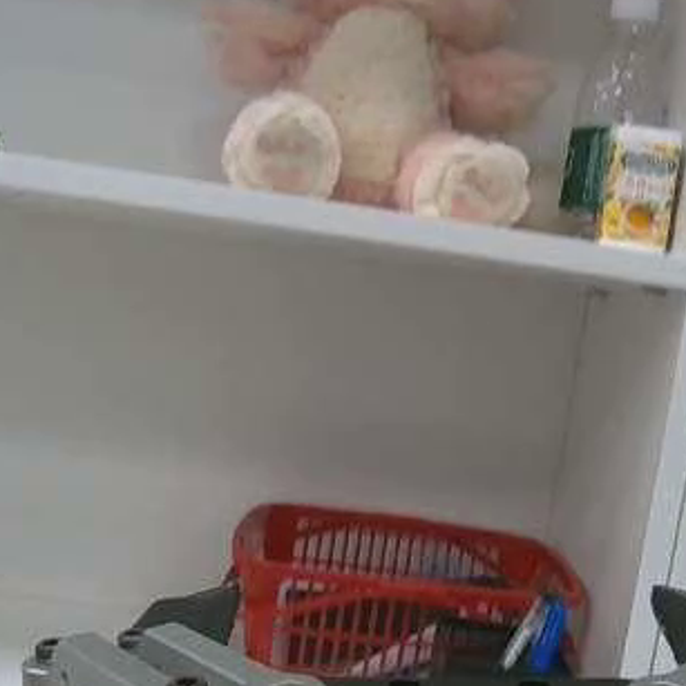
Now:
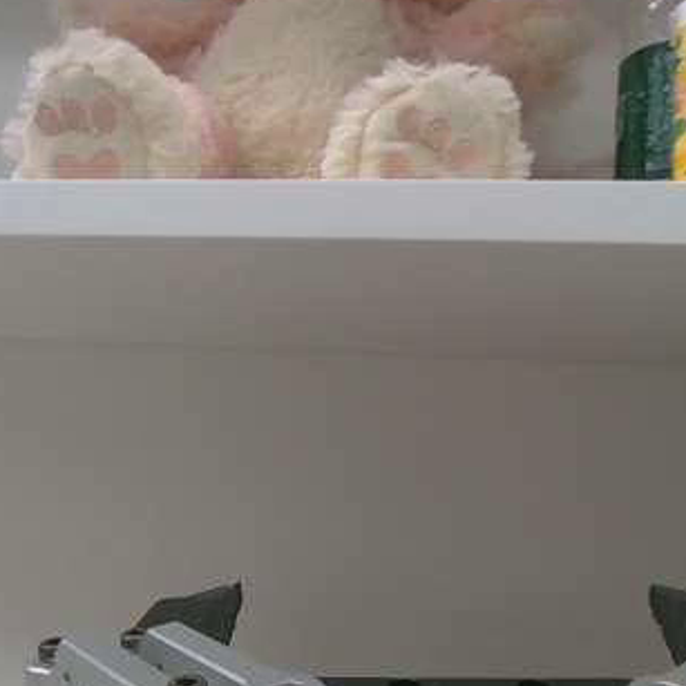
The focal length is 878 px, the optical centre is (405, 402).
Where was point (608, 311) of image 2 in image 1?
[551, 278]
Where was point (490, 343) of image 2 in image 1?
[465, 273]
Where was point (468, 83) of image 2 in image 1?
[505, 158]
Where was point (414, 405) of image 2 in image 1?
[400, 300]
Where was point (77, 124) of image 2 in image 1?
[282, 149]
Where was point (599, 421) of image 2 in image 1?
[517, 322]
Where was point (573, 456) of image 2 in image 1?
[498, 343]
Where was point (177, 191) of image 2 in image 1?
[361, 213]
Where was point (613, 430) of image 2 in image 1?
[525, 329]
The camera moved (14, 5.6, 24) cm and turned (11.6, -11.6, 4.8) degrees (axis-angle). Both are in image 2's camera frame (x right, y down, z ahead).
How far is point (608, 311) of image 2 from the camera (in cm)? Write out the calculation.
Match in image 1: (551, 278)
Lens distortion: small
Without the rotation = (551, 278) rotated by (-11.6, 11.6, -4.8) degrees = (737, 435)
Parallax in x = 737 - 608 = 129 px
Pixels from centre = 737 - 405 = 332 px
Depth = (focal length · move right - pixels from centre · move ahead) / parallax = (878 · 14 - 332 · 24) / 129 = (12292 - 7968) / 129 = 4324 / 129 = 33.5 cm
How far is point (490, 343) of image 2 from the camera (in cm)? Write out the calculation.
Match in image 1: (465, 273)
Lens distortion: small
Without the rotation = (465, 273) rotated by (-11.6, 11.6, -4.8) degrees = (644, 438)
Parallax in x = 644 - 490 = 154 px
Pixels from centre = 644 - 405 = 239 px
Depth = (focal length · move right - pixels from centre · move ahead) / parallax = (878 · 14 - 239 · 24) / 154 = (12292 - 5736) / 154 = 6556 / 154 = 42.6 cm
